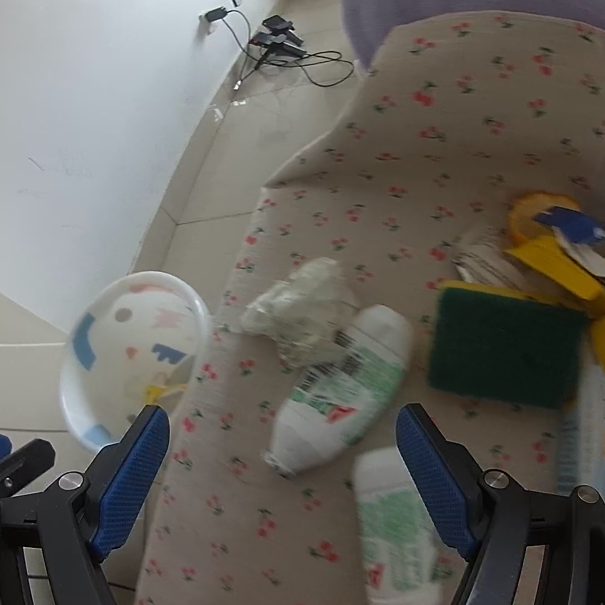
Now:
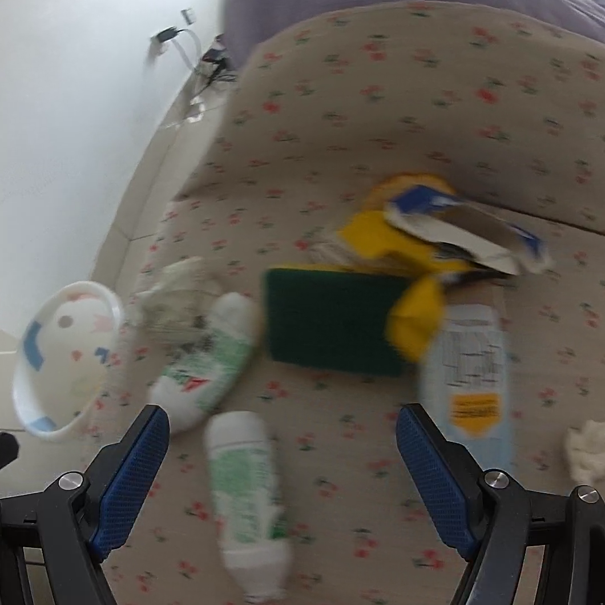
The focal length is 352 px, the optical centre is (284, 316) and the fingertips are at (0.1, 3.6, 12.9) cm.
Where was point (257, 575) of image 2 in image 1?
out of view
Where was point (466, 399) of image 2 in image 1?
out of view
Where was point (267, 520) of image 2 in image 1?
[428, 563]
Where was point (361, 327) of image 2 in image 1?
[538, 360]
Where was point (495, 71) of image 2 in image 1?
out of view
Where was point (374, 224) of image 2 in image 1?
[556, 253]
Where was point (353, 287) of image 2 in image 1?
[538, 318]
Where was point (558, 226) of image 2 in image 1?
out of view
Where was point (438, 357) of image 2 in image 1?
[597, 391]
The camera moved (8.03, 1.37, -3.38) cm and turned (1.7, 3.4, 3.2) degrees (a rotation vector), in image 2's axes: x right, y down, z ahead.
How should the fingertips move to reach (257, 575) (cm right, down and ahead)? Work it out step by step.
In image 1: out of view, so can't triangulate
Depth by eye ≈ 15.3 cm
Right of the camera ≈ -1.5 cm
Down from the camera ≈ 14.0 cm
Offset = (right, down, depth) - fingertips = (-1.5, 14.0, 15.3) - (0.1, 3.6, 12.9) = (-1.6, 10.4, 2.4) cm
Between the fingers? no
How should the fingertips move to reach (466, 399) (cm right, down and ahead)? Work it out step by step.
In image 1: out of view, so can't triangulate
Depth by eye ≈ 15.9 cm
Right of the camera ≈ 9.3 cm
Down from the camera ≈ 4.2 cm
Offset = (right, down, depth) - fingertips = (9.3, 4.2, 15.9) - (0.1, 3.6, 12.9) = (9.2, 0.6, 3.0) cm
Between the fingers? no
